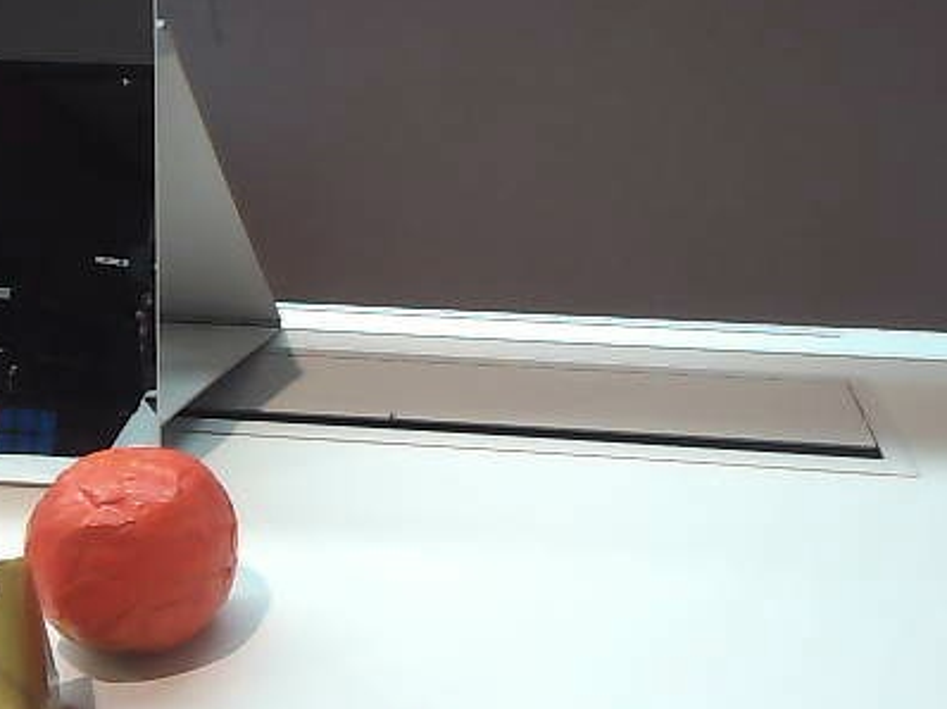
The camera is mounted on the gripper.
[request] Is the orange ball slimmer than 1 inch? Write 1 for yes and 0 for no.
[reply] 0
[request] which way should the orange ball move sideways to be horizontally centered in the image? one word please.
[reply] Right.
